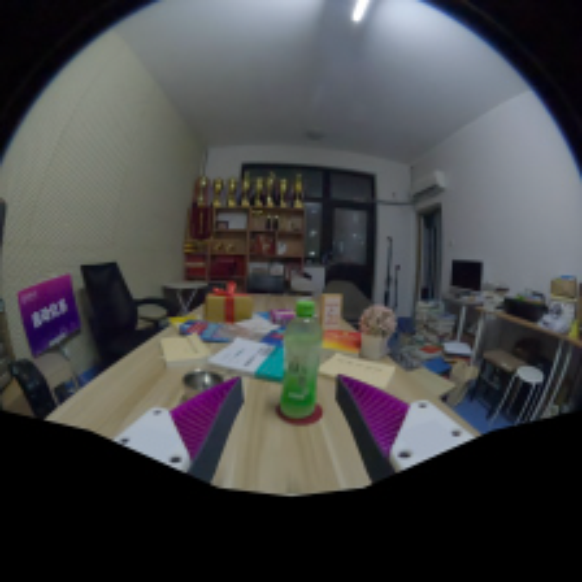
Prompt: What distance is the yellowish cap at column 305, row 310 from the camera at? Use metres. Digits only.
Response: 0.336

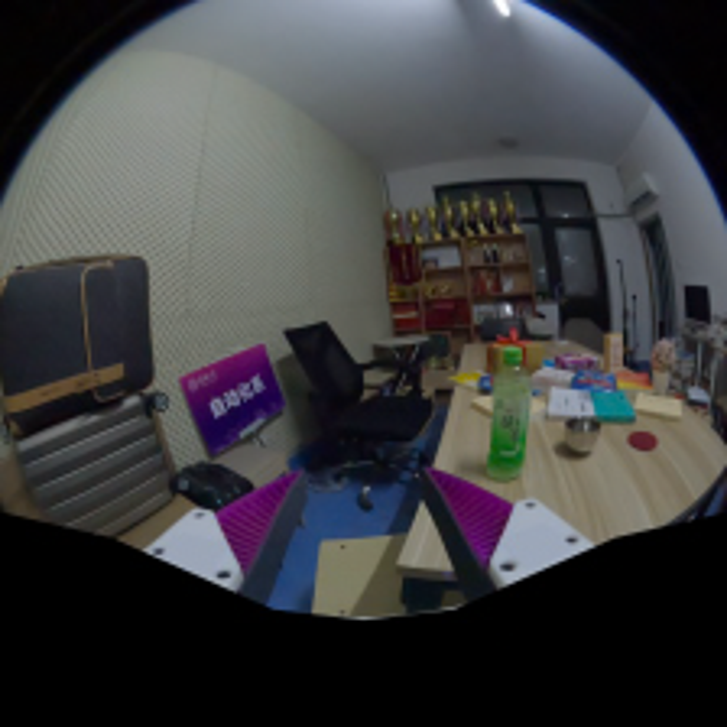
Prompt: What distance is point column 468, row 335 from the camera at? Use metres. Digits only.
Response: 3.226

